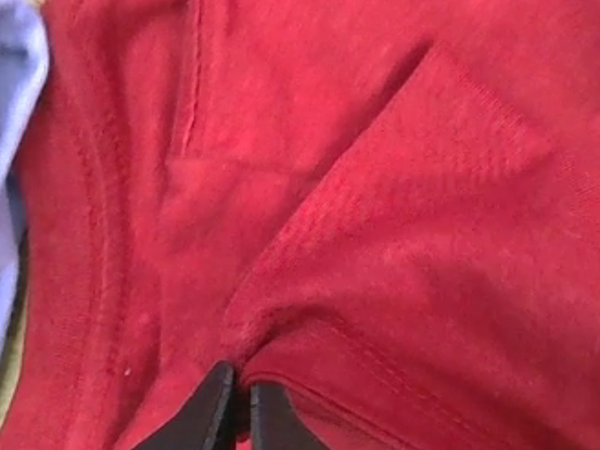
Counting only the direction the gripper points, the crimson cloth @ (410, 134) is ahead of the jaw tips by 43 millimeters.
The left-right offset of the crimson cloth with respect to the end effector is 36 millimeters right.
